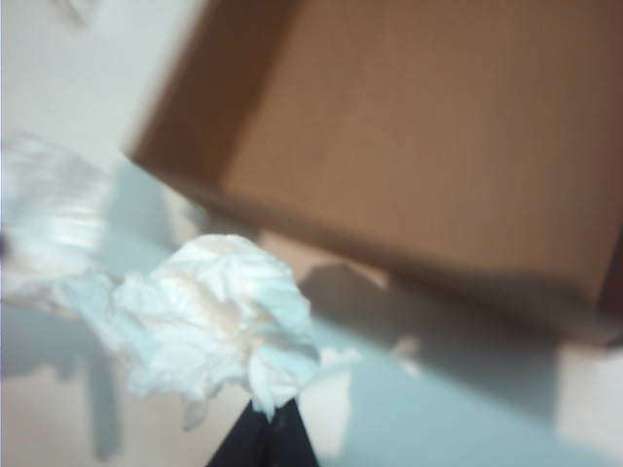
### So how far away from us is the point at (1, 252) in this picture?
123 millimetres

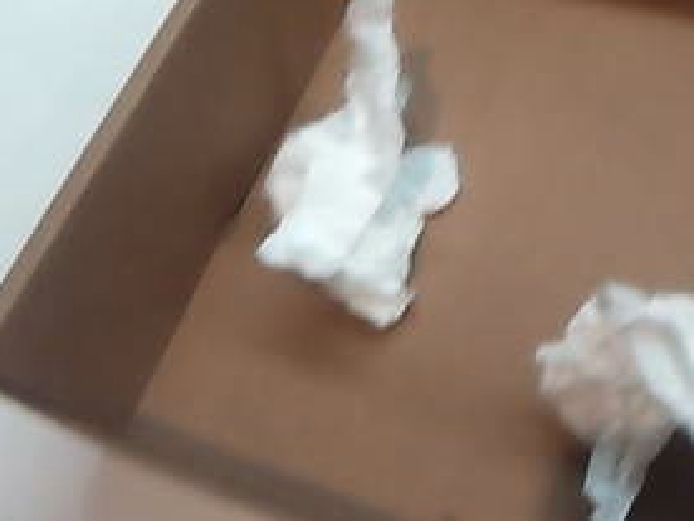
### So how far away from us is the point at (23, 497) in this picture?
316 millimetres

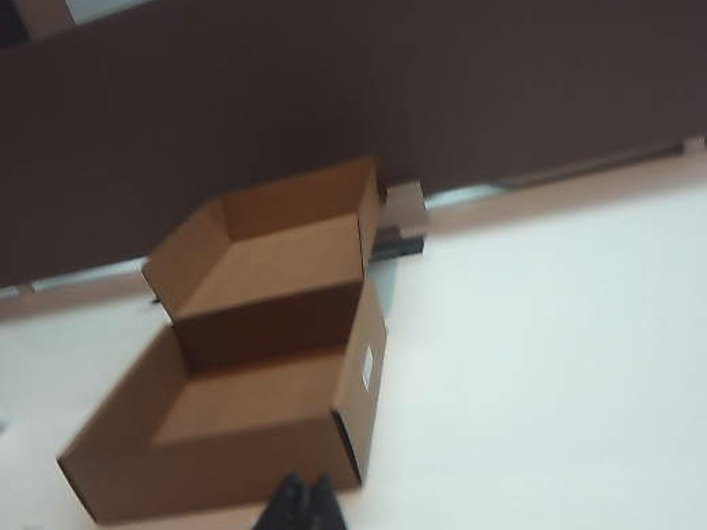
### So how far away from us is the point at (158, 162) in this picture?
847 millimetres

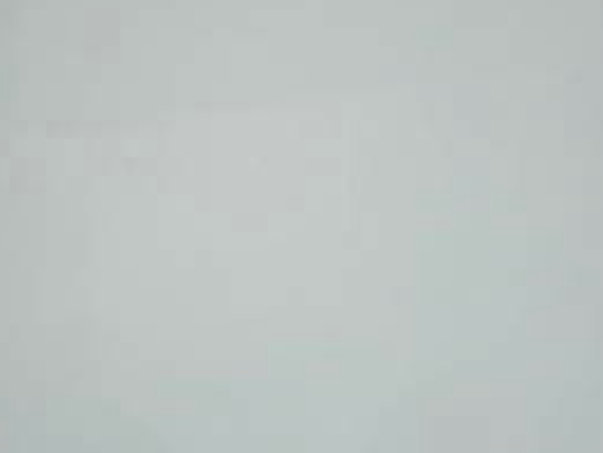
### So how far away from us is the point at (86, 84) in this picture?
359 millimetres

